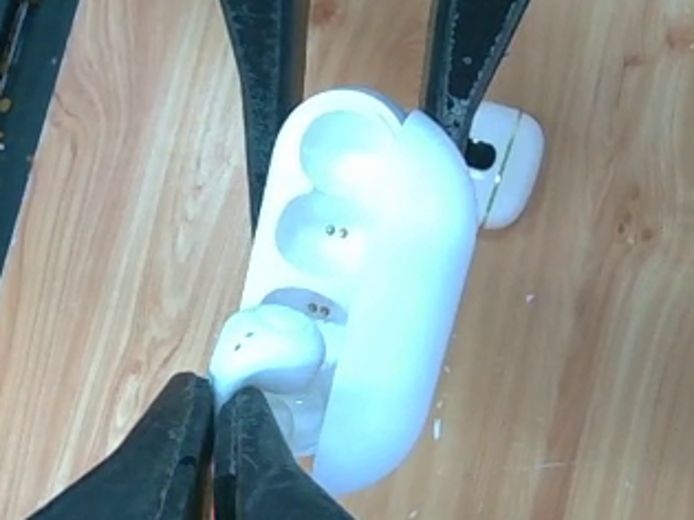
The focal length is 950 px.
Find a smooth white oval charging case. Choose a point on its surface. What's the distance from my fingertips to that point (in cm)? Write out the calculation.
Where the fingertips would meet: at (216, 404), depth ≈ 14.9 cm
Smooth white oval charging case: at (364, 239), depth ≈ 15.3 cm
Forward = object depth - fingertip depth = 15.3 - 14.9 = 0.4 cm
Right of the fingertips ≈ 2.4 cm
Down from the fingertips ≈ -2.6 cm
Distance = √(forward² + right² + down²) = √(0.4² + 2.4² + (-2.6)²) = 3.6 cm
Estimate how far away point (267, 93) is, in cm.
16.6
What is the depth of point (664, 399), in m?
0.407
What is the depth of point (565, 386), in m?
0.412
